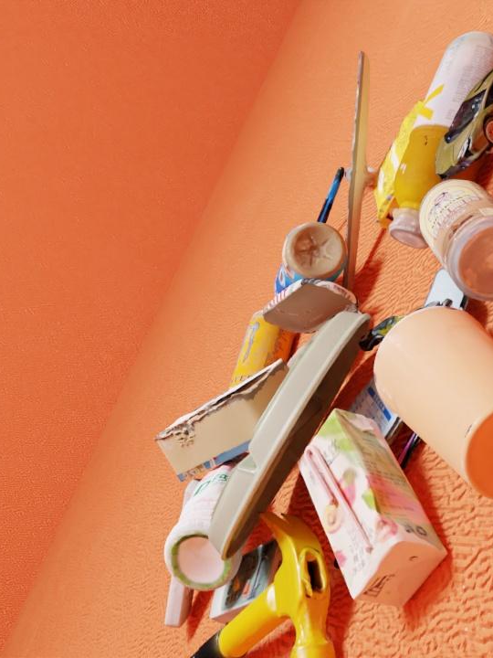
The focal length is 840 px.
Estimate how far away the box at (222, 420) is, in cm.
85.8
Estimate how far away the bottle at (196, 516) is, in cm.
81.1
